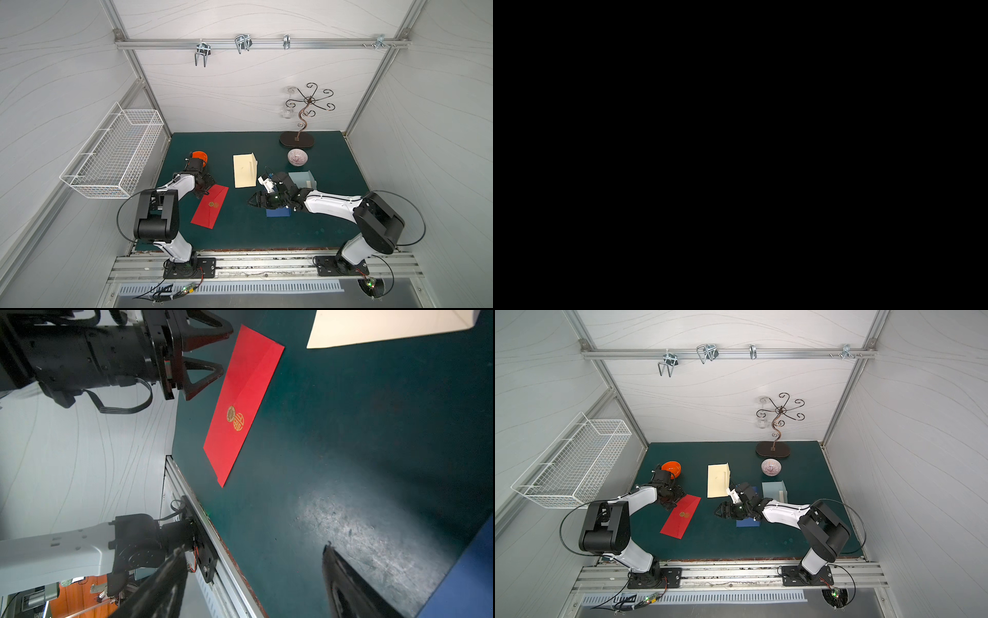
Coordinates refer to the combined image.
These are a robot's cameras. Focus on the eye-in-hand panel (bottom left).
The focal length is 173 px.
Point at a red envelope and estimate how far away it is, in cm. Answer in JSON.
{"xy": [248, 390], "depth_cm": 25.0}
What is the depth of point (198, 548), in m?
0.356
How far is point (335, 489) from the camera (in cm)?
15.4
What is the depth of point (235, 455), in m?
0.273
